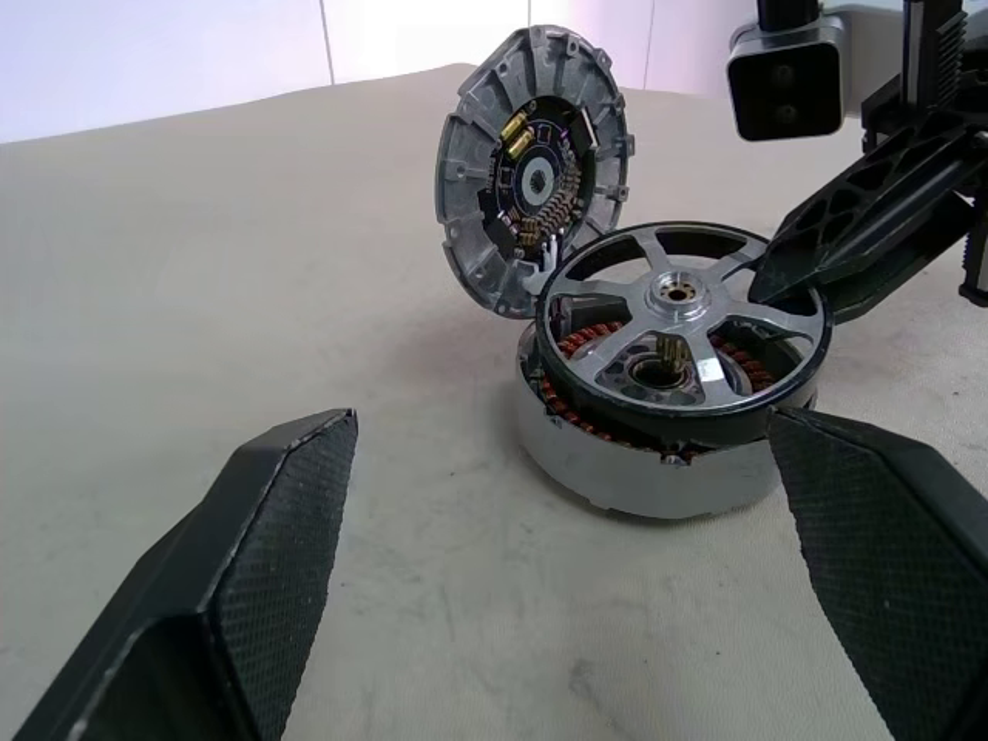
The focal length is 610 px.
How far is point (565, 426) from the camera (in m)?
0.172
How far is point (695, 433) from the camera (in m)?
0.159
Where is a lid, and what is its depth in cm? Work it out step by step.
Location: (536, 145)
Endpoints: (447, 255), (610, 76)
Apparent size = √((610 - 447)² + (255 - 76)²) = 242 px
Physical size ≈ 7.7 cm
Distance = focal length · physical size / apparent size = 610 · 7.7 / 242 = 19.4 cm
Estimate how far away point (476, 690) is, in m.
0.140
